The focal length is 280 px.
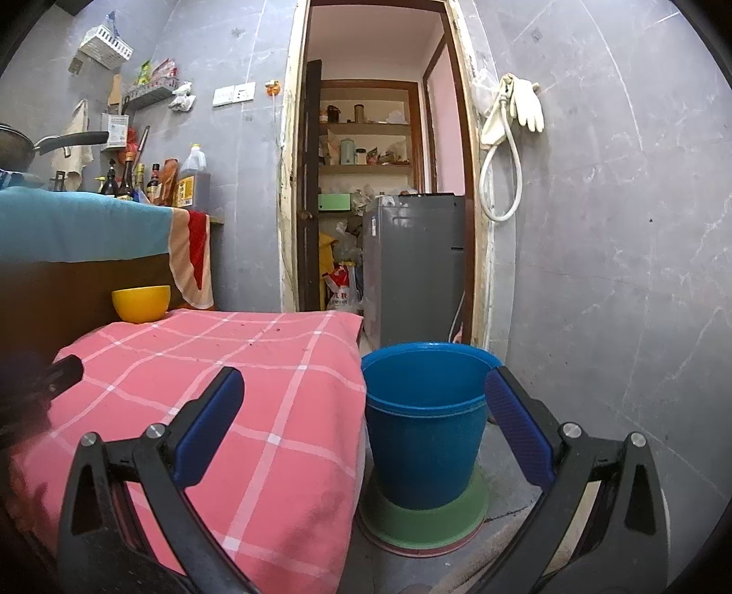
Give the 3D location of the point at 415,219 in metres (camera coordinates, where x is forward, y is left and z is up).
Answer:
(1.271, -0.255, 0.333)

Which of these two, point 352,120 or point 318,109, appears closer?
point 318,109

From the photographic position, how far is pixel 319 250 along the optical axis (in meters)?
1.77

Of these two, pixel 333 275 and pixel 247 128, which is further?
pixel 333 275

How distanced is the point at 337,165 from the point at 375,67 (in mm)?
999

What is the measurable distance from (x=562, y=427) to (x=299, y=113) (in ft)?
3.69

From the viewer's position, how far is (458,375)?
534 millimetres

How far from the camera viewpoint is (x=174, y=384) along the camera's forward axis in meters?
0.23

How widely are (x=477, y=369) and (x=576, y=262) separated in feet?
1.45

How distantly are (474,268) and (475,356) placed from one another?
572mm

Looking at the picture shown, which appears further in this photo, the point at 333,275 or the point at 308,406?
the point at 333,275

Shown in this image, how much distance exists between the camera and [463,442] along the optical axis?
1.185 feet

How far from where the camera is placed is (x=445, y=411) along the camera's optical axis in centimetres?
32.8

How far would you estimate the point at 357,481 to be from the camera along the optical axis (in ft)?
0.68

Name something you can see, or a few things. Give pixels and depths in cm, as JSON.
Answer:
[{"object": "blue bucket", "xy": [426, 425], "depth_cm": 34.1}]

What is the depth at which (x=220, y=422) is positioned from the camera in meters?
0.08

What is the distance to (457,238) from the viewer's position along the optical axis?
1.31m

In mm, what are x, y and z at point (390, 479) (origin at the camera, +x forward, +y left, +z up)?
(412, -51, -333)
